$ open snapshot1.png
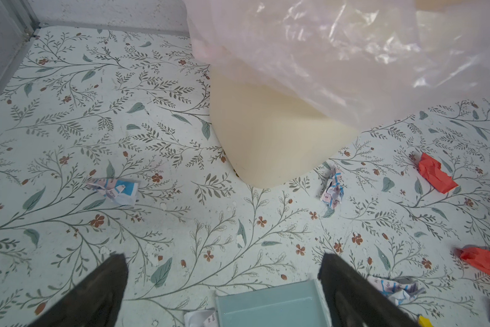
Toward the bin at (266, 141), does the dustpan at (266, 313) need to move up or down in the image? up
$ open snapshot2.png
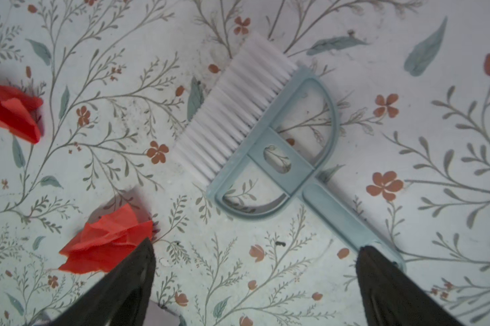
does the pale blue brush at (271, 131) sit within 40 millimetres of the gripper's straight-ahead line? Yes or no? yes
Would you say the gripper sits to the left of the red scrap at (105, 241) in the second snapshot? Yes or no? no
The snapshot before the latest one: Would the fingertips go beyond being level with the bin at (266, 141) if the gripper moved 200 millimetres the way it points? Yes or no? yes
